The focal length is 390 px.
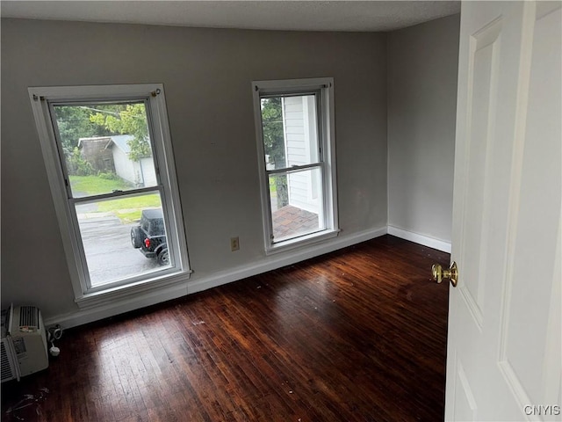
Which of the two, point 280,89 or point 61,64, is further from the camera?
point 280,89

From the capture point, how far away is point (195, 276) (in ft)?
10.8

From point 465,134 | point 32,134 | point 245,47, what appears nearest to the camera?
point 465,134

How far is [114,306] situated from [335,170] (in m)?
2.33

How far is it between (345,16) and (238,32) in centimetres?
84

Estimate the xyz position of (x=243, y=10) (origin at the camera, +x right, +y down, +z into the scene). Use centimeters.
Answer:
(-24, -128, 246)

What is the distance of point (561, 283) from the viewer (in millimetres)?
550

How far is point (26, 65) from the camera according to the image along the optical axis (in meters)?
2.41

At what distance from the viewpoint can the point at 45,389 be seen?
2268mm

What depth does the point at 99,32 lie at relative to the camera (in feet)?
8.47

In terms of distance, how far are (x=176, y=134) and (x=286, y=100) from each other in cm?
110

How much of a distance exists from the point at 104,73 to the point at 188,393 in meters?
2.14

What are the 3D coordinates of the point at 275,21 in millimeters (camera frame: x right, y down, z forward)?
(-42, -1402, 2854)

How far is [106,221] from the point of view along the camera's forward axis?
291cm

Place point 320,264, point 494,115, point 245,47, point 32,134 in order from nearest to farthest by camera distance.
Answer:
1. point 494,115
2. point 32,134
3. point 245,47
4. point 320,264

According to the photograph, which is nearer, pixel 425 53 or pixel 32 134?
pixel 32 134

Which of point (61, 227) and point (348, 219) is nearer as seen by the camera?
point (61, 227)

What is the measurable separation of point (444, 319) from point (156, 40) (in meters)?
2.85

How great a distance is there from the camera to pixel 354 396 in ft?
6.76

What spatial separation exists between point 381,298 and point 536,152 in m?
2.59

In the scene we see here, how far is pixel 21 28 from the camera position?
236cm

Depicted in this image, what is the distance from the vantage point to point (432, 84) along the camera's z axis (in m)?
3.55

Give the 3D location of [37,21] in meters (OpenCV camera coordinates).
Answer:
(-1.52, -1.18, 2.40)
